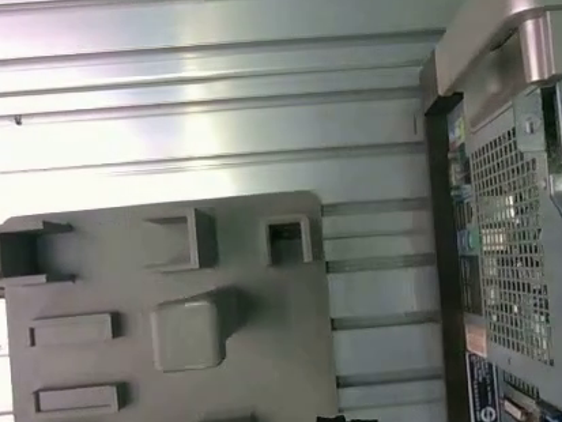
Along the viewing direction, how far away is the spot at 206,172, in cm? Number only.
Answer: 38.0
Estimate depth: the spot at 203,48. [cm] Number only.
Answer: 38.8
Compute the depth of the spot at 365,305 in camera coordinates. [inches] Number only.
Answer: 14.5
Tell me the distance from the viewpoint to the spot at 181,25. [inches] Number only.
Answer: 15.3
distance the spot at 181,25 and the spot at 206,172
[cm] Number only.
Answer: 10.6
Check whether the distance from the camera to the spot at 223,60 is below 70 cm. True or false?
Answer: true
